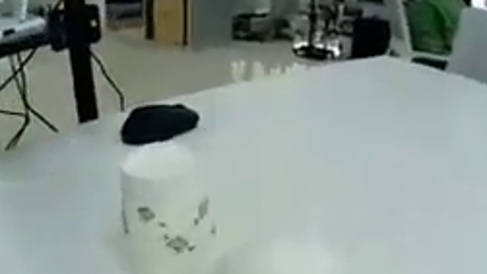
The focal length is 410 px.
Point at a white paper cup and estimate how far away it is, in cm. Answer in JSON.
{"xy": [169, 216], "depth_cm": 23.7}
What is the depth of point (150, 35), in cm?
494.3
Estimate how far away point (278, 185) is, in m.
0.394
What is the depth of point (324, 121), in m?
0.552
